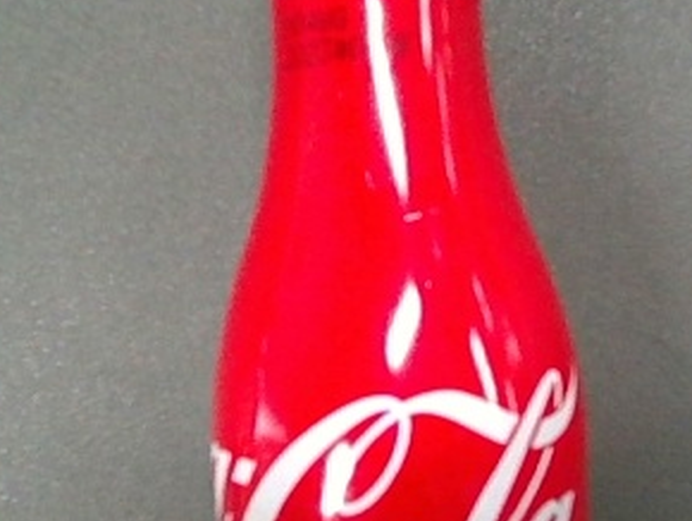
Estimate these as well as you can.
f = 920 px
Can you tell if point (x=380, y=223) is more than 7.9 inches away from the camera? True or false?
false
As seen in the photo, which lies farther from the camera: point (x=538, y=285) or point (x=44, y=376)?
point (x=44, y=376)
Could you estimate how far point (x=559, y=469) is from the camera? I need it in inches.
roughly 4.1 inches
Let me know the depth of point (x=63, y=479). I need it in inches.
roughly 6.4 inches
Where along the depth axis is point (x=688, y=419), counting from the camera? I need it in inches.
roughly 5.8 inches
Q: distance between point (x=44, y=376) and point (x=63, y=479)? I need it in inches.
roughly 0.7 inches
